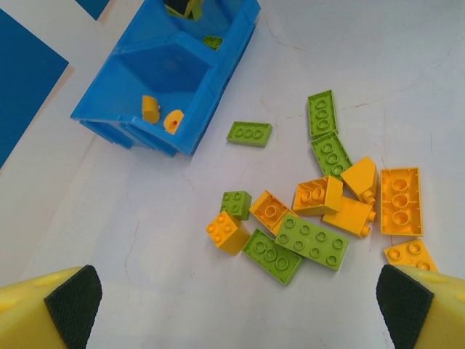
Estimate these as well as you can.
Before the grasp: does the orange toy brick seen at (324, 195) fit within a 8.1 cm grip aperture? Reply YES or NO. YES.
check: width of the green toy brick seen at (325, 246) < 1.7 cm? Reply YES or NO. NO.
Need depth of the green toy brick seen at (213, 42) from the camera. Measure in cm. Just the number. 53.2
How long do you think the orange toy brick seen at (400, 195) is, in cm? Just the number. 6.2
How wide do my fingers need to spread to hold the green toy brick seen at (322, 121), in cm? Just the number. 3.1
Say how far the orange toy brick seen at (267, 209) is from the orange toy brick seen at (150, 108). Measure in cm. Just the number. 33.0
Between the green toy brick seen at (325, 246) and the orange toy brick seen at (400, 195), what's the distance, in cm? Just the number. 8.2
